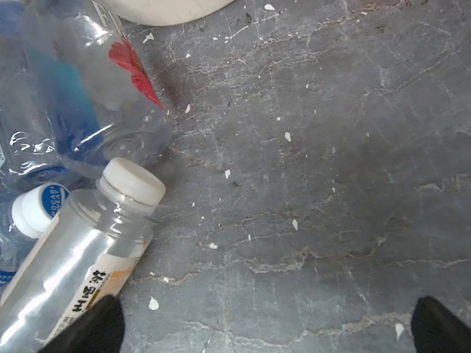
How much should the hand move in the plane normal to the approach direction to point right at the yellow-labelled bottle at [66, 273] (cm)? left 11.2 cm, down 5.0 cm
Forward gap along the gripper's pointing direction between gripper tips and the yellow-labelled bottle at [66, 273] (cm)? 5.7 cm
